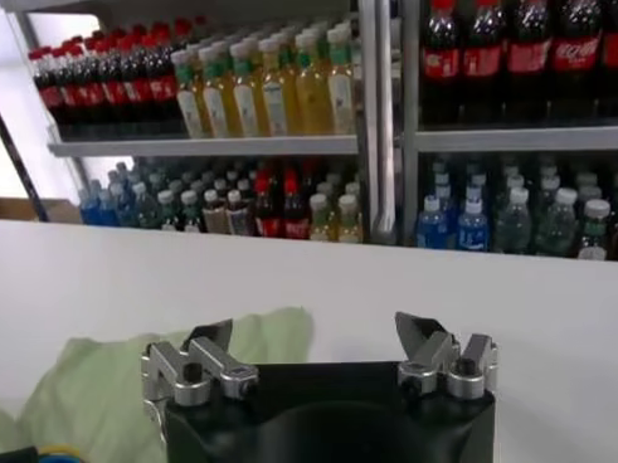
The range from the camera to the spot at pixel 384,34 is 648 millimetres.
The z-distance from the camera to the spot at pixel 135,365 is 271 millimetres.
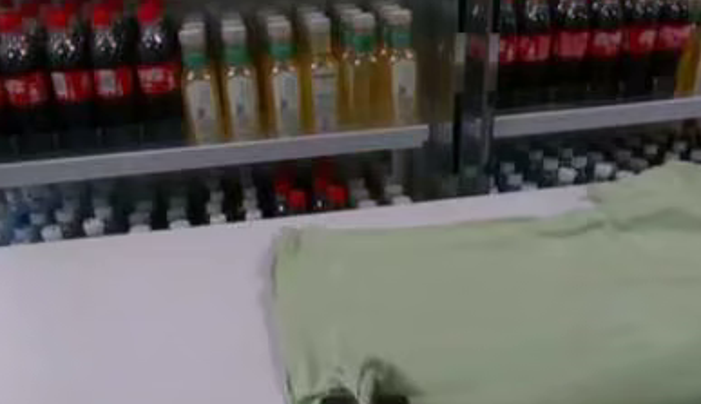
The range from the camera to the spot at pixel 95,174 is 1019 millimetres.
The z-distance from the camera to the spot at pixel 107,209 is 1132 millimetres.
